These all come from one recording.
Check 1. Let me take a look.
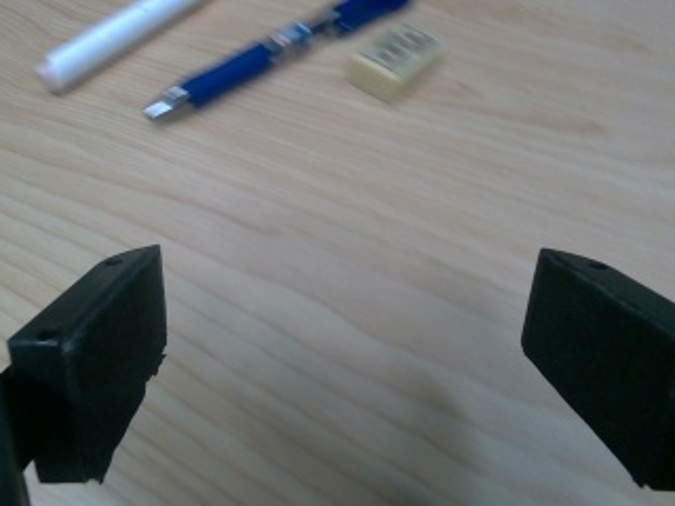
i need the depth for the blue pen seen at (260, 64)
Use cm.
Estimated at 17.9 cm.
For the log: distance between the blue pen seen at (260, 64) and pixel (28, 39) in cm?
Roughly 11.1 cm.
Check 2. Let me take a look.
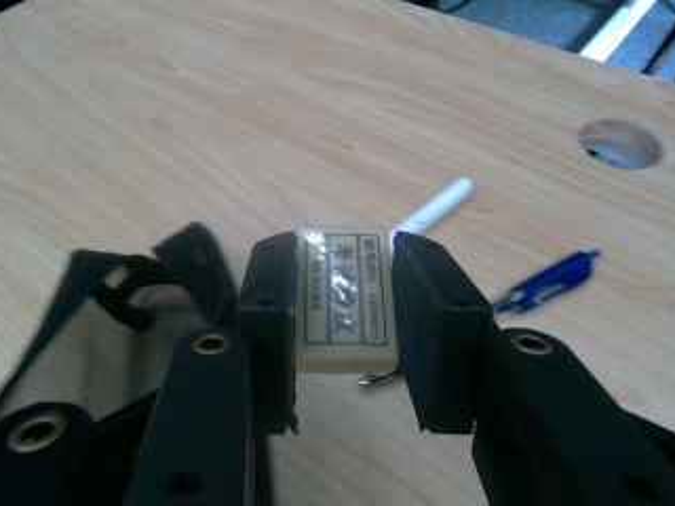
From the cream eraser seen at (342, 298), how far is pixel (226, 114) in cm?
Around 27.6 cm.
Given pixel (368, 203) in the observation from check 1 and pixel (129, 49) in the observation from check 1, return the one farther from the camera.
Pixel (129, 49) in the observation from check 1, by depth.
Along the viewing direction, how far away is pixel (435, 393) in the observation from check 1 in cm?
Approximately 12.3 cm.
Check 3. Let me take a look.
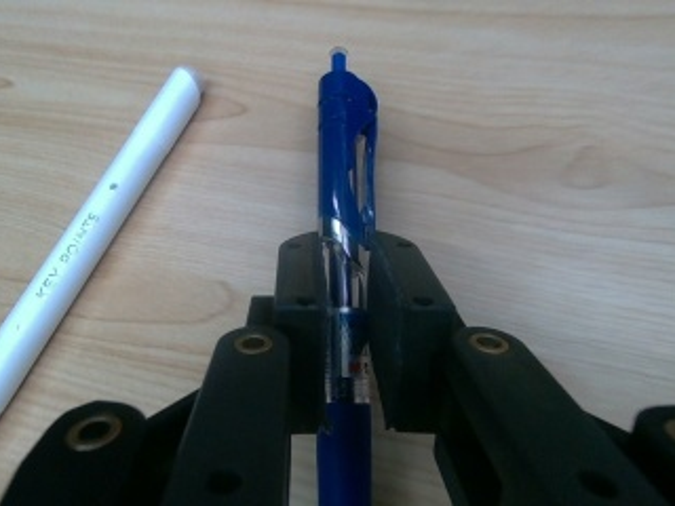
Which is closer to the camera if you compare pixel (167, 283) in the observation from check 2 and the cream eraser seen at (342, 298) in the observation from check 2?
The cream eraser seen at (342, 298) in the observation from check 2 is closest.
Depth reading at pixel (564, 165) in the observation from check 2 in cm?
The camera is 30.6 cm from pixel (564, 165) in the observation from check 2.
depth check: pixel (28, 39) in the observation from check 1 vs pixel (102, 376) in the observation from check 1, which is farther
Probably pixel (28, 39) in the observation from check 1.
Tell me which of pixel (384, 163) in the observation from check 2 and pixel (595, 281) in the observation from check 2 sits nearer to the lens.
Pixel (595, 281) in the observation from check 2 is closest.
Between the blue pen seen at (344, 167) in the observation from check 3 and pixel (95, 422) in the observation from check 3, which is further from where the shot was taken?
The blue pen seen at (344, 167) in the observation from check 3 lies farther out.
